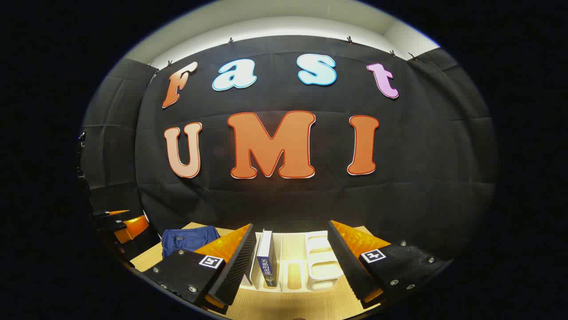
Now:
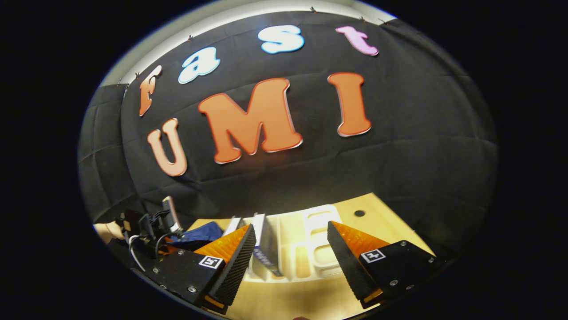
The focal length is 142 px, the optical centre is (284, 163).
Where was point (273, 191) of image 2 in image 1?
[276, 213]
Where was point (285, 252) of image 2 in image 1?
[280, 266]
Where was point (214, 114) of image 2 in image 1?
[241, 130]
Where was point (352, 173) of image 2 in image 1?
[350, 207]
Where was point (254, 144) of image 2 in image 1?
[272, 168]
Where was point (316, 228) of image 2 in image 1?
[315, 249]
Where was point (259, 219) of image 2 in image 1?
[267, 235]
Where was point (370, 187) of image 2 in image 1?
[364, 221]
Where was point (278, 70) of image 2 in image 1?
[308, 103]
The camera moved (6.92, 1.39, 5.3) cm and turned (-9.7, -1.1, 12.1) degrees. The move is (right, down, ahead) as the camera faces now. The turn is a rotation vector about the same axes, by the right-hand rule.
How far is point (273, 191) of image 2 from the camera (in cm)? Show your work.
Match in image 1: (276, 213)
Lens distortion: too large to triangulate
Estimated depth ≈ 64.4 cm
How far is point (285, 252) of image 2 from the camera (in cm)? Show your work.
Match in image 1: (280, 266)
Lens distortion: too large to triangulate
Estimated depth ≈ 44.9 cm
